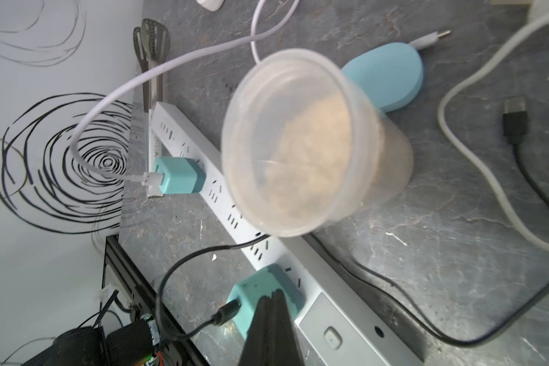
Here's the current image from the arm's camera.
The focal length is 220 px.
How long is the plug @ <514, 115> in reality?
3.1 cm
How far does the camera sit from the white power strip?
16.4 cm
